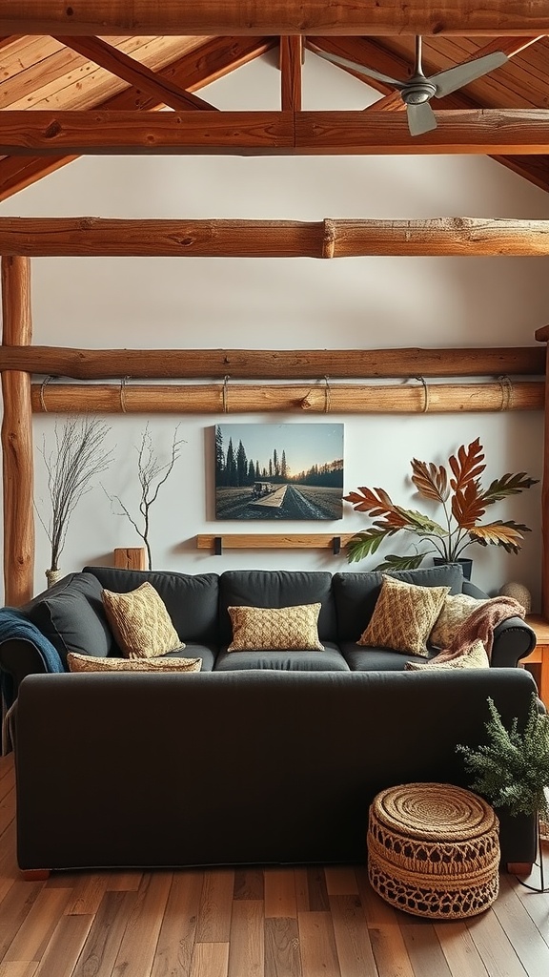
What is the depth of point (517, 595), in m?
6.020
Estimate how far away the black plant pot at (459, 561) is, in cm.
594.5
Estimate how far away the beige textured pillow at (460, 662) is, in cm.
360.0
